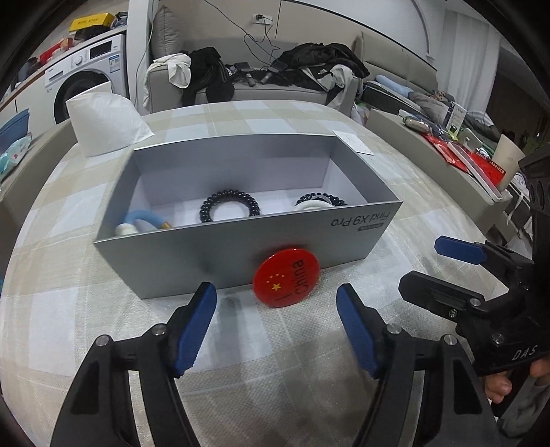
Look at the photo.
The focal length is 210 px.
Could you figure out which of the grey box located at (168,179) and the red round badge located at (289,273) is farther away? The grey box.
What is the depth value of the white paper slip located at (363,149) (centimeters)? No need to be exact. 32 cm.
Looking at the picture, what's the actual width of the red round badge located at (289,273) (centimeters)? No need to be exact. 4 cm.
